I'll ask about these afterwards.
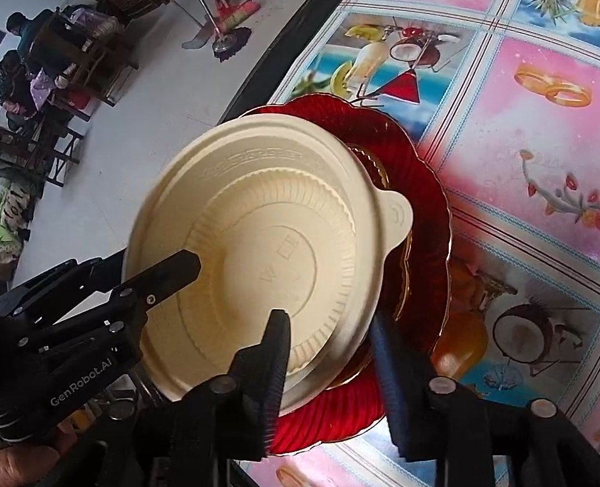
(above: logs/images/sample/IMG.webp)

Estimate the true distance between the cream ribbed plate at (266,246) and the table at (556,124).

About 7.3 inches.

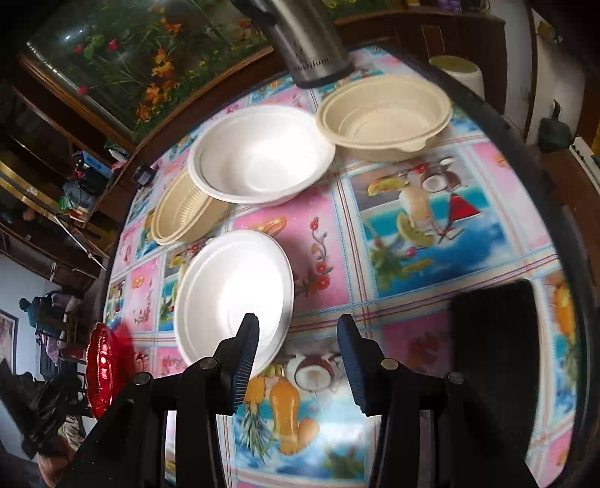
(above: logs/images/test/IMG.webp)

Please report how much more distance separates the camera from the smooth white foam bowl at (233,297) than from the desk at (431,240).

About 2.3 inches.

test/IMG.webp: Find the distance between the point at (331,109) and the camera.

About 8.9 inches.

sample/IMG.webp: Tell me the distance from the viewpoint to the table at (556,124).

About 6.0 inches.

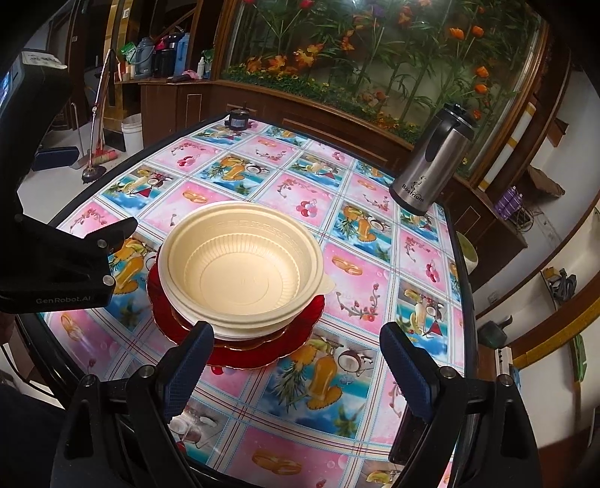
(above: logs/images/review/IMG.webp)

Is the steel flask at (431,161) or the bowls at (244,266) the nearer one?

The bowls.

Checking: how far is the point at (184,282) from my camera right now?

About 7.7 inches.

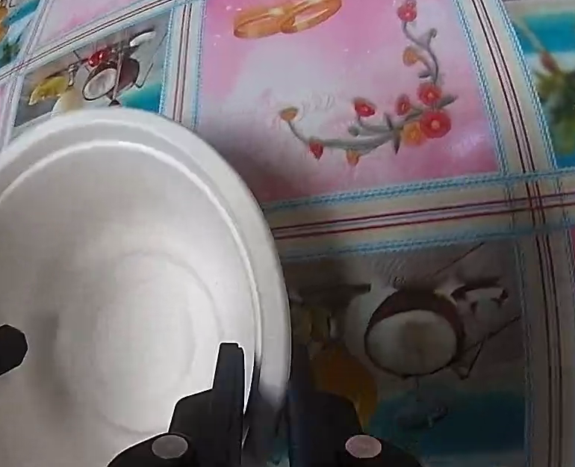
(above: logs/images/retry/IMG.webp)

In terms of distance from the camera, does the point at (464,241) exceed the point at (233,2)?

No.

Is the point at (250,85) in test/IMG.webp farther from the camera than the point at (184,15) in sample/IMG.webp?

No.

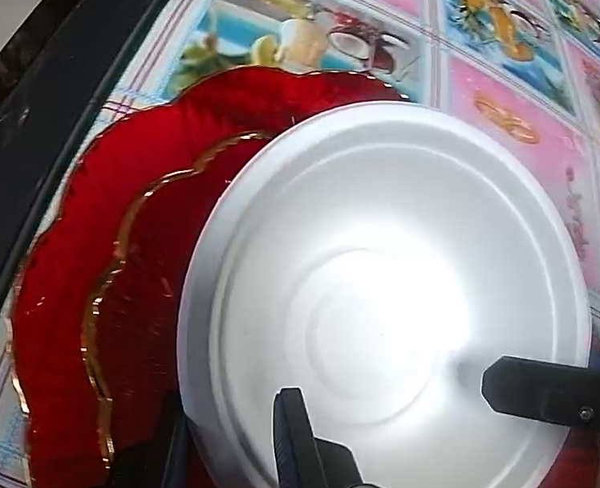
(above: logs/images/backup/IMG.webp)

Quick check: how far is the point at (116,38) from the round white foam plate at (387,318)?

About 6.8 inches.

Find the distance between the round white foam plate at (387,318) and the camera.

About 6.6 inches.

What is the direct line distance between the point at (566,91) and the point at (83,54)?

About 14.0 inches.

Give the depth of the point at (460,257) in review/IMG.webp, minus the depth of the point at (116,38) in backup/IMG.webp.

11.2 inches.

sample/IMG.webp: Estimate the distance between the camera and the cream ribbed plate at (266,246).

About 7.0 inches.

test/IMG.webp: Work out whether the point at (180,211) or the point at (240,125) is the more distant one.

The point at (180,211).

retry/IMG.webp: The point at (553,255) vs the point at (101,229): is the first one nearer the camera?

Yes.

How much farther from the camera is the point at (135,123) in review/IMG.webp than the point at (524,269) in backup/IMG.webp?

46.2 inches.

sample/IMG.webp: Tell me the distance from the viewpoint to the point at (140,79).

About 91.7 inches.

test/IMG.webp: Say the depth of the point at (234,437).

About 6.7 inches.

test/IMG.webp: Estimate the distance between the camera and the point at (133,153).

About 45.1 inches.

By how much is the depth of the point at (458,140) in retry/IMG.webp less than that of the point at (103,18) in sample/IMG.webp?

80.3 inches.

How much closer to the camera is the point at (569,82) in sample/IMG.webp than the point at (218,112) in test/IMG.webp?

13.6 inches.

